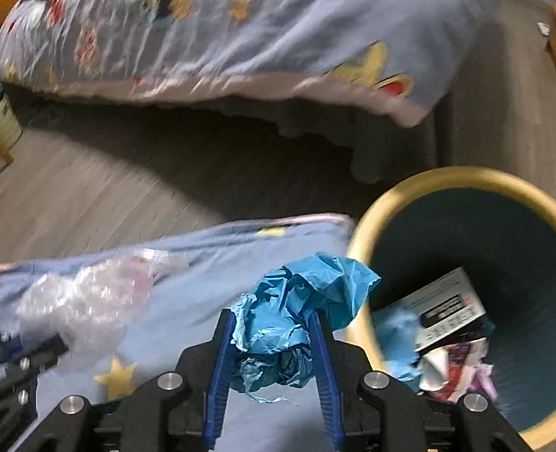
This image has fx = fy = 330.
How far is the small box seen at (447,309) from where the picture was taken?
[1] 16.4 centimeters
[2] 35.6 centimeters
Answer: [2]
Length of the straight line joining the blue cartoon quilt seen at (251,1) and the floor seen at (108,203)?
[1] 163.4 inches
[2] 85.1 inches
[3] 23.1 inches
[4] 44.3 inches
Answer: [3]
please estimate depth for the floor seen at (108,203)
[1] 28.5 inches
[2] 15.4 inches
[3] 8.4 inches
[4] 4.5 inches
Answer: [1]
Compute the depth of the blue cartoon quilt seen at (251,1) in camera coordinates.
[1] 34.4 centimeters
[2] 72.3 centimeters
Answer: [1]
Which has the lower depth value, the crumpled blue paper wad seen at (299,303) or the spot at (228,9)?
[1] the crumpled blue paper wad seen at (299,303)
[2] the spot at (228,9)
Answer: [1]
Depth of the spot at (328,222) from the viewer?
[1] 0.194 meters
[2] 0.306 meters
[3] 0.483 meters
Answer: [2]
